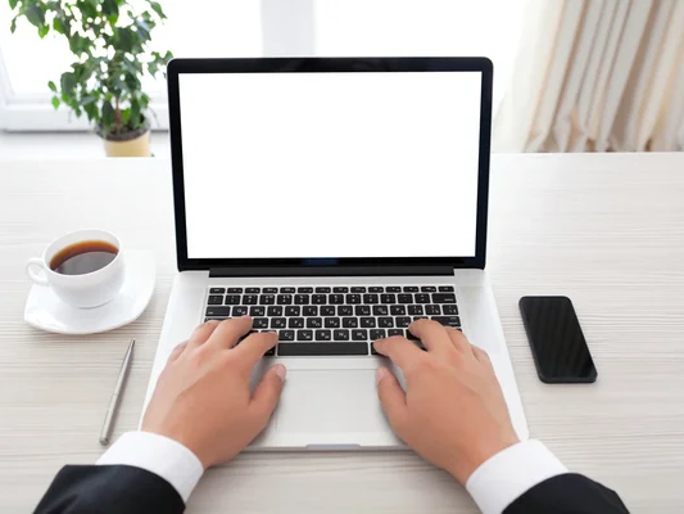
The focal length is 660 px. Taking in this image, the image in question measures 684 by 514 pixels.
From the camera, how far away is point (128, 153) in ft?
6.54

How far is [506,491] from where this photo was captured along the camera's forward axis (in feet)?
2.00

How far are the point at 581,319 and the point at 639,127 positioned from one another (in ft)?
4.64

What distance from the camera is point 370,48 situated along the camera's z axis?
216cm

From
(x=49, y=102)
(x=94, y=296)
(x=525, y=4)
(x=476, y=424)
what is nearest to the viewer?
(x=476, y=424)

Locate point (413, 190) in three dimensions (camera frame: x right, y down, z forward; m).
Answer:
(0.09, -0.09, 0.85)

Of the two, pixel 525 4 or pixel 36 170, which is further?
pixel 525 4

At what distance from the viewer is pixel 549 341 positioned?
81 cm

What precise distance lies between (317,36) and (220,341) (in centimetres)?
159

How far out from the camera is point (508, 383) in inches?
29.2

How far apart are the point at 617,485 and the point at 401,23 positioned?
1.73 meters

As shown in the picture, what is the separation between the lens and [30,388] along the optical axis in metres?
0.74

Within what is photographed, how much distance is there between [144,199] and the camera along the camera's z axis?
104cm

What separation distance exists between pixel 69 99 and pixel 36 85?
57cm

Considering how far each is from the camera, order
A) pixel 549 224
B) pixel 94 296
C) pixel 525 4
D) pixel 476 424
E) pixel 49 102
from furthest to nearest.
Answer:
pixel 49 102
pixel 525 4
pixel 549 224
pixel 94 296
pixel 476 424

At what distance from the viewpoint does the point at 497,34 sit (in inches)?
80.2

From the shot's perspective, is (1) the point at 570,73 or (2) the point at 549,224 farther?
(1) the point at 570,73

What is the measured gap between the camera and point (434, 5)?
2.04m

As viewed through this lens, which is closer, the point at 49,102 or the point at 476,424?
the point at 476,424

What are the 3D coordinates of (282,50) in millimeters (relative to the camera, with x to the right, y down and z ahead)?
(-191, -665, 2123)

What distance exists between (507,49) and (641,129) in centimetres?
48

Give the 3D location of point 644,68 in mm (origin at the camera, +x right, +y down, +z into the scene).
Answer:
(881, -547, 1922)

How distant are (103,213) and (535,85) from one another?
141cm
